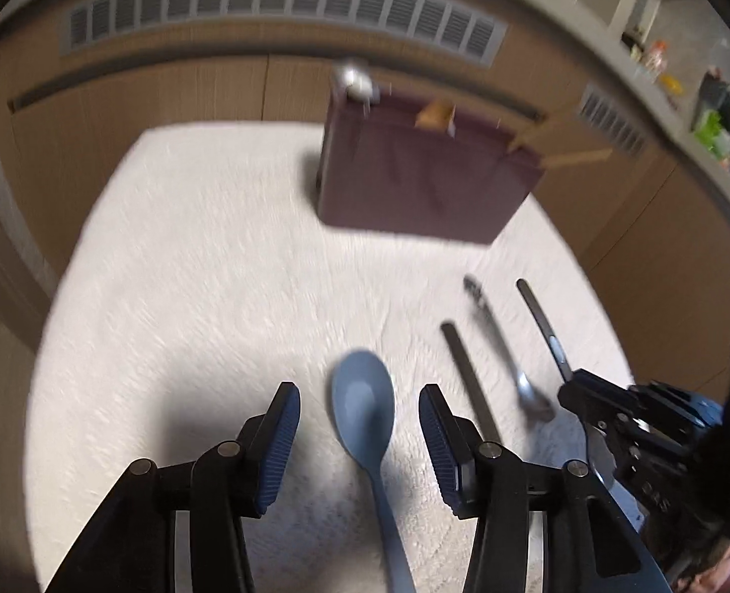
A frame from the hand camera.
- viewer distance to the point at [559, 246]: 33.2 centimeters
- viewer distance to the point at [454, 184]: 20.8 centimeters
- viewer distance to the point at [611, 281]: 61.4 centimeters
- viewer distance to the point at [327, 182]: 19.7 centimeters
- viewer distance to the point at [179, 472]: 6.4 centimeters
